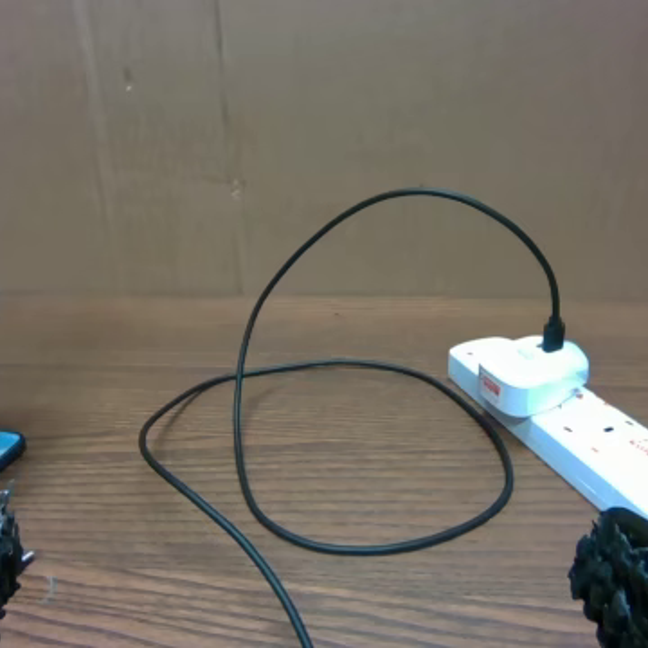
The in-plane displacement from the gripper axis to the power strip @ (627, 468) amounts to 17.9 cm right and 14.3 cm down.
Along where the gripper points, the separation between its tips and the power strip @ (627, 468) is 19.7 cm.
